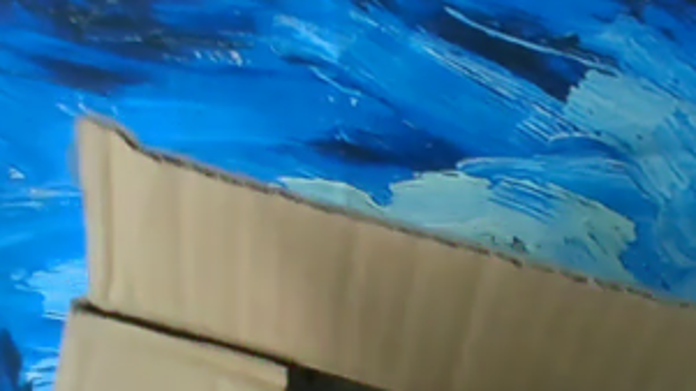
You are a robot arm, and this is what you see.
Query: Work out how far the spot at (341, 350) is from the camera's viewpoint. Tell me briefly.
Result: About 9.3 in.
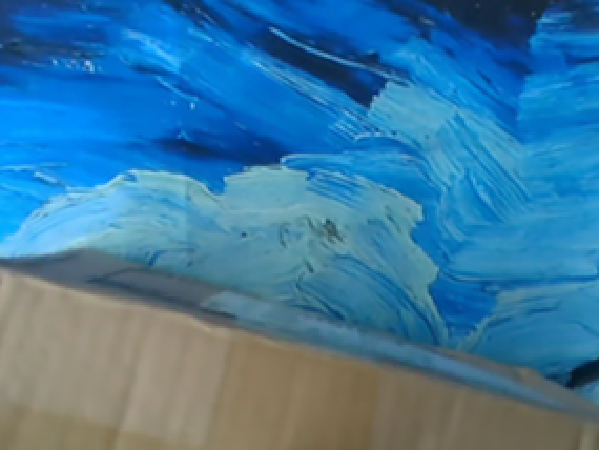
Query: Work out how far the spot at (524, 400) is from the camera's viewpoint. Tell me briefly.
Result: About 11.0 in.
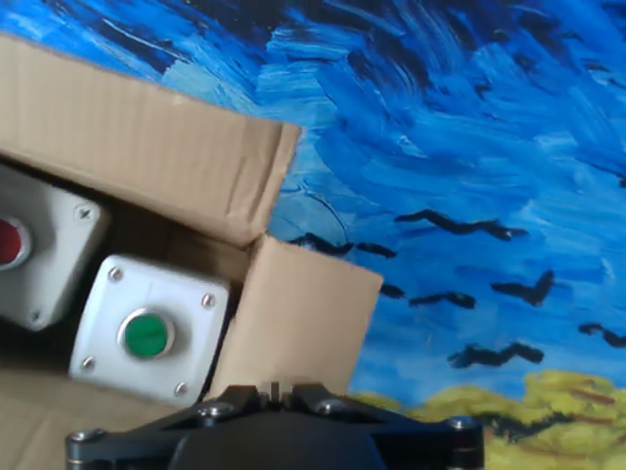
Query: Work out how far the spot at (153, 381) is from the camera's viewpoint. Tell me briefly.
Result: About 12.7 in.
